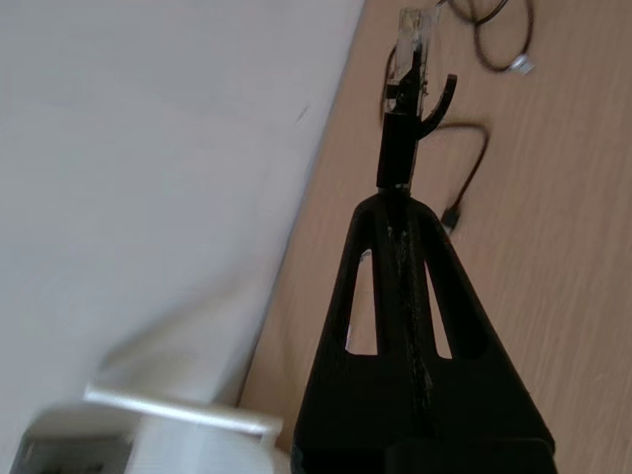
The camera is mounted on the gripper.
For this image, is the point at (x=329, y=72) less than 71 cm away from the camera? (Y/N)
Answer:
Y
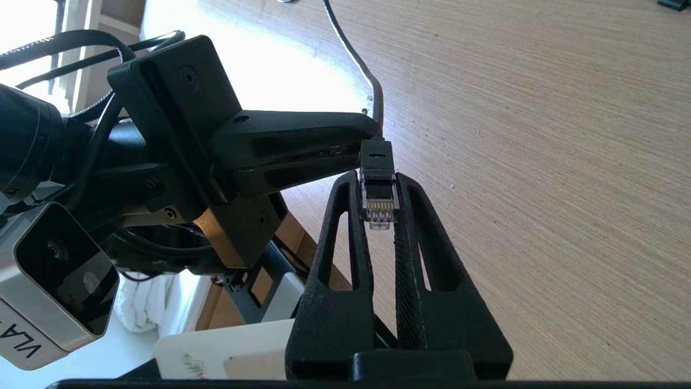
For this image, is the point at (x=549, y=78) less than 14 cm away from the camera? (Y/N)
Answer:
N
